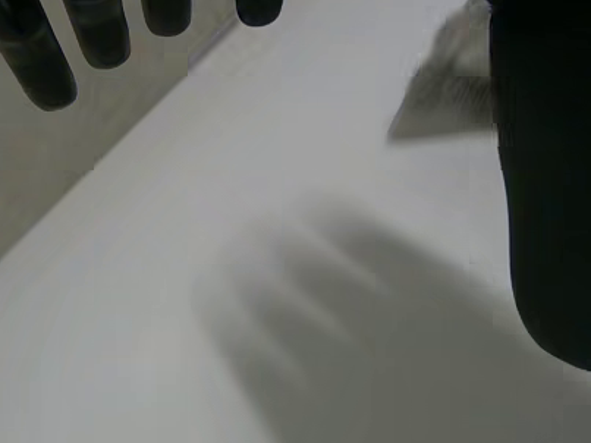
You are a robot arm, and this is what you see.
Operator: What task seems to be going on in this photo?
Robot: The gripper is held over a mostly bare pale surface, but the exact task can't be told from this photo.
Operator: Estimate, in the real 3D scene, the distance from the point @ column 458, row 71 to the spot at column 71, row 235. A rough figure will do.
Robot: Around 0.39 meters
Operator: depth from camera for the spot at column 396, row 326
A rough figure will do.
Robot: Around 0.21 meters
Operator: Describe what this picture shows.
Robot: A plain pale surface is seen close up with a blurry shadow of fingers across it, dark gripper parts at the edges, and a greyish piece of something near the upper right.
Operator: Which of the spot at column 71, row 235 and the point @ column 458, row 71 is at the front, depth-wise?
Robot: The point @ column 458, row 71
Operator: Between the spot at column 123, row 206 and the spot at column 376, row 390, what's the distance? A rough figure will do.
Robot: Around 0.35 meters
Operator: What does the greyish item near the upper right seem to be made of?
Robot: It looks like it could be fabric, though the blur makes it hard to be sure.
